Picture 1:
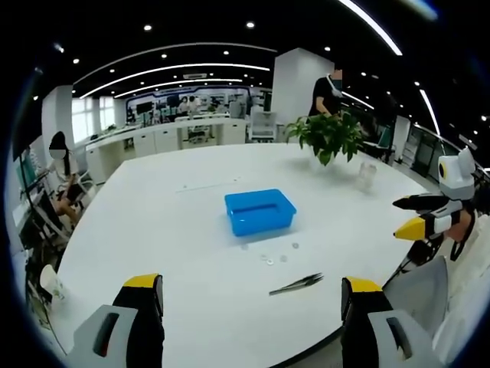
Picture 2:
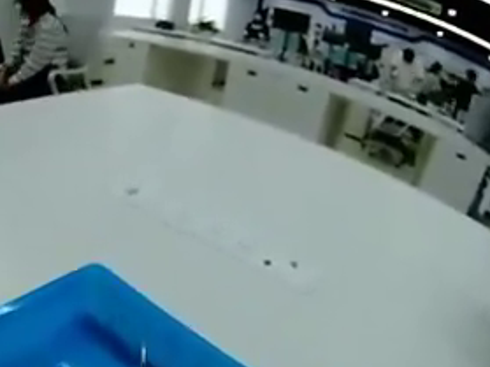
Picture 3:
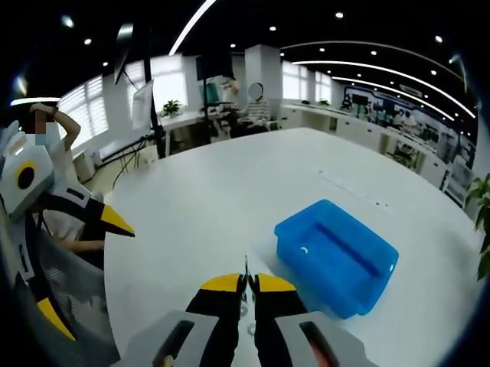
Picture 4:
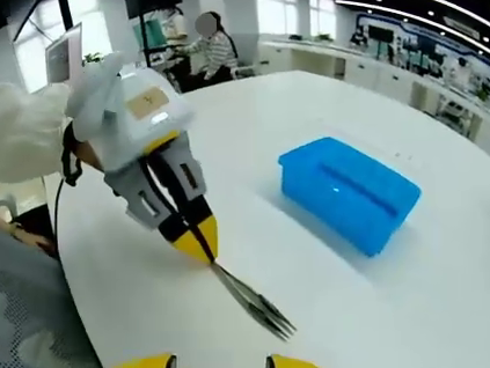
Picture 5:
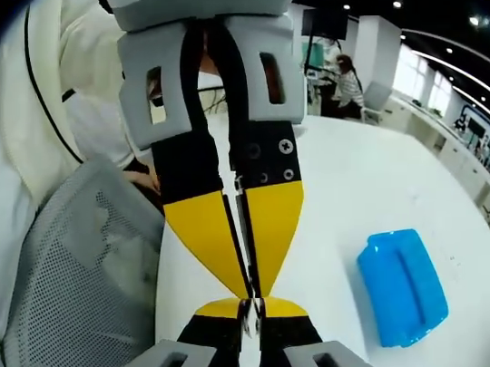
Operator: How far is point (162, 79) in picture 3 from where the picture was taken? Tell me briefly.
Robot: Somewhere near 283.4 cm.
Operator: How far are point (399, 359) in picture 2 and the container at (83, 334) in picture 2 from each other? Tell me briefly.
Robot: approx 30.3 cm
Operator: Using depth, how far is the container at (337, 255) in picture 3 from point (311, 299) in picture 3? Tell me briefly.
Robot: Close to 8.8 cm.
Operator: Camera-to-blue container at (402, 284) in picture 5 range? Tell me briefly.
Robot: Looks like 19.9 cm.
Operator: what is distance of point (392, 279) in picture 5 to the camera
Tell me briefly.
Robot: Roughly 21.1 cm.
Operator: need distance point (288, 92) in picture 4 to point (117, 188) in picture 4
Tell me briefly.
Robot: ~71.1 cm
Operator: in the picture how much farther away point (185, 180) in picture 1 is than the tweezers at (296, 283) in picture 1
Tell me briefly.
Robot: Looks like 33.8 cm.
